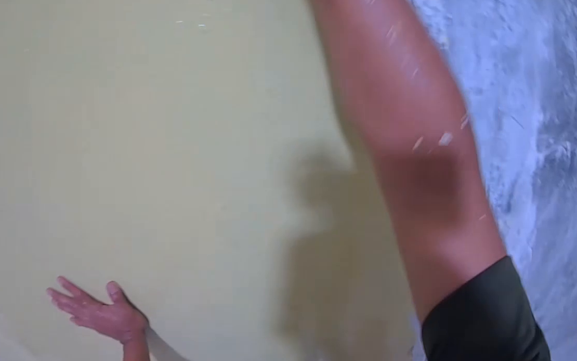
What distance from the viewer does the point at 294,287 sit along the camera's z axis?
45.6 centimetres

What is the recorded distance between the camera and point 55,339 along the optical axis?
473 mm

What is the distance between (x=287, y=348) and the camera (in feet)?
1.803

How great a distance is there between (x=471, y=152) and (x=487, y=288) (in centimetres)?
8.7

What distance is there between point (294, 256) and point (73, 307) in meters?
0.377

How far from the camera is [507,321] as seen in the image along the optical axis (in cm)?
14.7

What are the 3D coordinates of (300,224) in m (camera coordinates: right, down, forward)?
(0.016, 0.055, 0.397)

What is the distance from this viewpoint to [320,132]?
32.8 cm

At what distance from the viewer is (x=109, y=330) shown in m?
0.421

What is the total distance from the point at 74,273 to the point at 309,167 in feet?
1.233

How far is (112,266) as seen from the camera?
1.270 ft

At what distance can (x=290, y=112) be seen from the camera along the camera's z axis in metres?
0.311

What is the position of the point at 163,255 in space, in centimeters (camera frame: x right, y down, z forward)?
(-16.4, 9.9, 39.0)

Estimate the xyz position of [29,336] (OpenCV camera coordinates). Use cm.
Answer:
(-56.1, 34.4, 46.6)

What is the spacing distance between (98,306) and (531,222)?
2.543 ft

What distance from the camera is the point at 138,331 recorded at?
41.9 cm
